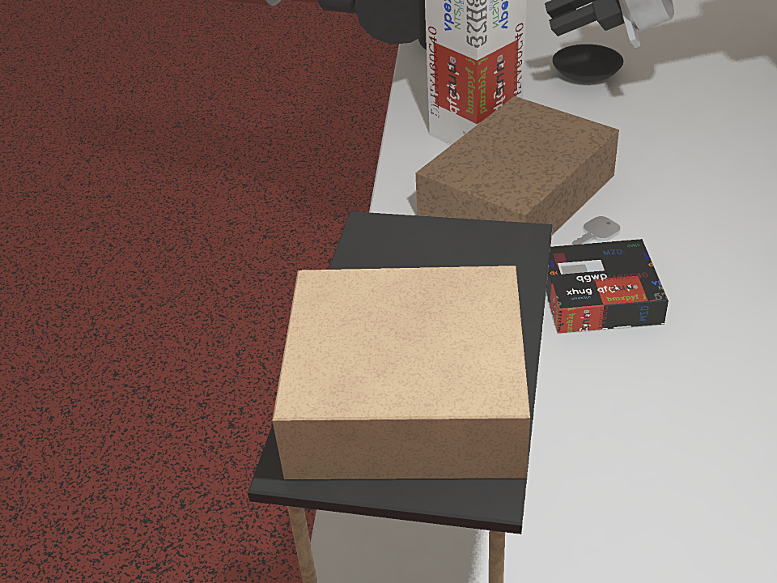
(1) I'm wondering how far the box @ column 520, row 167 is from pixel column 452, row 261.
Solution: 33.8 cm
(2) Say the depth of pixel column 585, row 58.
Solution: 107.3 cm
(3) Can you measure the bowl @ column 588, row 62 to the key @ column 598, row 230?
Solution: 30.2 cm
